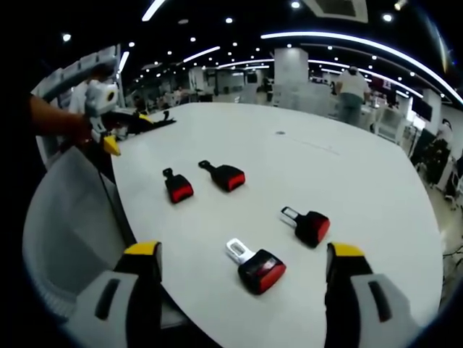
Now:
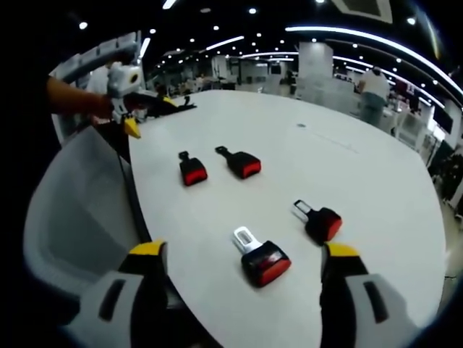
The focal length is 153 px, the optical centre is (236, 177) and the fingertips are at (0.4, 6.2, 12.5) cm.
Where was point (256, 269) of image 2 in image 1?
[254, 277]
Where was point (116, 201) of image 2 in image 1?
[103, 220]
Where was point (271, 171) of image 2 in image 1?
[255, 181]
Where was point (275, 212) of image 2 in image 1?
[264, 220]
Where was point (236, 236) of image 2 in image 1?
[229, 248]
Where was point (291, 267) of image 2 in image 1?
[287, 272]
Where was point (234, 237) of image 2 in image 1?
[228, 249]
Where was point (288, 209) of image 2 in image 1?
[276, 217]
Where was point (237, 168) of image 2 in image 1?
[222, 181]
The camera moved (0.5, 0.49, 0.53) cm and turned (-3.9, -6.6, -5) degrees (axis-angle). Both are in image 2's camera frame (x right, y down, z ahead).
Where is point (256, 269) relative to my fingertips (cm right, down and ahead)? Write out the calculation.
In image 1: (254, 277)
Lens distortion: too large to triangulate
Estimated depth ~ 14.6 cm
Right of the camera ~ 2.1 cm
Down from the camera ~ 10.3 cm
Offset = (right, down, depth) - fingertips = (2.1, 10.3, 14.6) - (0.4, 6.2, 12.5) = (1.7, 4.1, 2.1) cm
Would closing now pinch that exact spot? no
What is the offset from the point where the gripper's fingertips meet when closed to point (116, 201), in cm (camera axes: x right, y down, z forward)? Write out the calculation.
In image 1: (103, 220)
Lens distortion: too large to triangulate
Estimated depth ~ 22.5 cm
Right of the camera ~ -23.2 cm
Down from the camera ~ 4.7 cm
Offset = (right, down, depth) - fingertips = (-23.2, 4.7, 22.5) - (0.4, 6.2, 12.5) = (-23.6, -1.5, 10.0) cm
Would closing now pinch that exact spot? no
